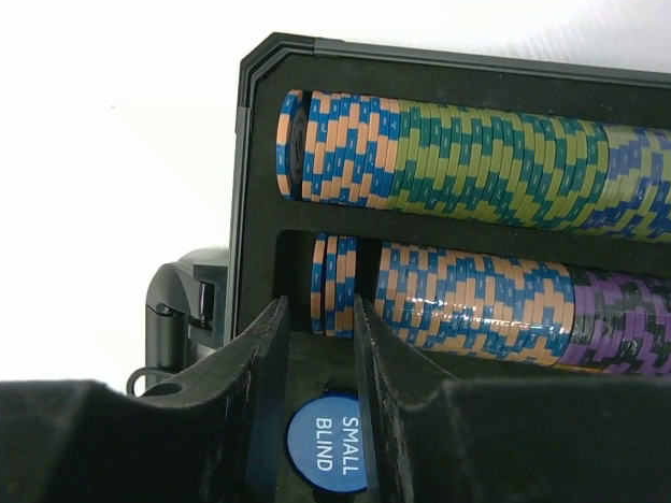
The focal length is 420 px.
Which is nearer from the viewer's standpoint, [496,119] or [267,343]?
[267,343]

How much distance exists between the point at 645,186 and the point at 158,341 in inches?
8.45

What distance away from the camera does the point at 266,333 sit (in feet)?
0.363

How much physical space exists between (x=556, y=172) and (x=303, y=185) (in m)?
0.083

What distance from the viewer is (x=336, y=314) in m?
0.153

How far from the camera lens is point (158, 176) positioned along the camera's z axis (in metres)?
0.216

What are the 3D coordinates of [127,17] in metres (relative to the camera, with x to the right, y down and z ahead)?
(-0.101, -0.113, 0.204)

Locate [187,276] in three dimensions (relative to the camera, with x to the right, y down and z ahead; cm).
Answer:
(-6.6, 1.1, 18.8)

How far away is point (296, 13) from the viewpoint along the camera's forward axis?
0.644 ft

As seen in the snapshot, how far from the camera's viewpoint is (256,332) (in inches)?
4.35

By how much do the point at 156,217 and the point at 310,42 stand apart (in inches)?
4.87

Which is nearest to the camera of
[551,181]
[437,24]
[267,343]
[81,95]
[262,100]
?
[267,343]

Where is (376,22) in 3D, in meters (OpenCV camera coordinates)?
(0.019, -0.106, 0.194)

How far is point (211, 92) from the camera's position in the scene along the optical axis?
207 millimetres

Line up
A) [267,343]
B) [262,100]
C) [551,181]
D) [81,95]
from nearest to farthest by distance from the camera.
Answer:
[267,343] → [551,181] → [262,100] → [81,95]

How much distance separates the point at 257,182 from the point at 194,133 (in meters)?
0.072

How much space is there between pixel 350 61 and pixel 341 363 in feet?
0.379

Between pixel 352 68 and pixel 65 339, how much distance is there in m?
0.215

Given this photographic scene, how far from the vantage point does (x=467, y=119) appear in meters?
0.139

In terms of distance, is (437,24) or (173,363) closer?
(437,24)

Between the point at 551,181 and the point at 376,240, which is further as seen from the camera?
the point at 376,240

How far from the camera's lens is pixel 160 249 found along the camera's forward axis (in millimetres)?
223

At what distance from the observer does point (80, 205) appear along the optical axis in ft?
0.732
